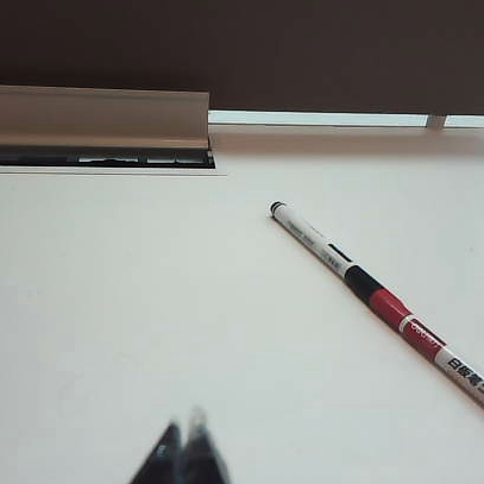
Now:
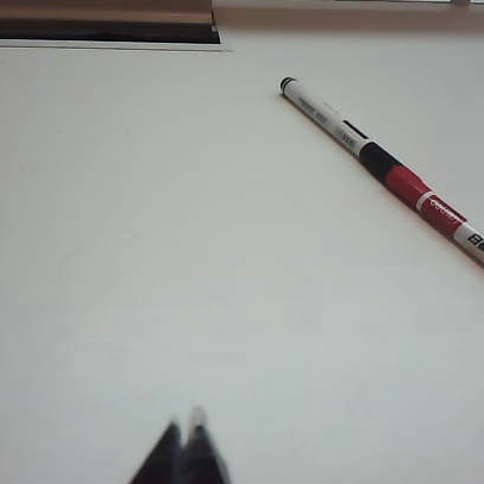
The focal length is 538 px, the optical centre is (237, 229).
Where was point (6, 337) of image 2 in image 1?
[2, 468]
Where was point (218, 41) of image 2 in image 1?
[213, 165]
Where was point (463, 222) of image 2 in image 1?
[443, 347]
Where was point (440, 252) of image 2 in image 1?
[422, 376]
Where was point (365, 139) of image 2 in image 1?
[349, 262]
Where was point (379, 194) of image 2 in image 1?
[364, 316]
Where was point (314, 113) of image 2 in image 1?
[302, 236]
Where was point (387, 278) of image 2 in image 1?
[371, 403]
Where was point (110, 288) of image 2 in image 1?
[104, 416]
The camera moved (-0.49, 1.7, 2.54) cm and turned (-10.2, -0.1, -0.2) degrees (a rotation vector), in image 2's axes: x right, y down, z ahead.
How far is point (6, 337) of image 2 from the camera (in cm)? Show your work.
Match in image 1: (2, 468)
Lens distortion: small
With the camera's turn undone = (2, 468) rotated by (10.2, 0.1, 0.2) degrees = (16, 360)
Parallax in y = 360 − 337 = 23 px
Pixels from centre = 360 − 229 = 131 px
Depth = (focal length × move down − pixels from centre × move ahead) ÷ parallax = (538 × 1.7 − 131 × 2.54) ÷ 23 = (914.6 − 332.74) ÷ 23 = 581.86 ÷ 23 = 25.3 cm
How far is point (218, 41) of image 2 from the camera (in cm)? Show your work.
Match in image 1: (213, 165)
Lens distortion: small
With the camera's turn undone = (213, 165) rotated by (10.2, 0.1, 0.2) degrees = (213, 65)
Parallax in y = 65 − 41 = 24 px
Pixels from centre = 65 − 229 = -164 px
Depth = (focal length × move down − pixels from centre × move ahead) ÷ parallax = (538 × 1.7 − (-164) × 2.54) ÷ 24 = (914.6 − (-416.56)) ÷ 24 = 1331.16 ÷ 24 = 55.5 cm
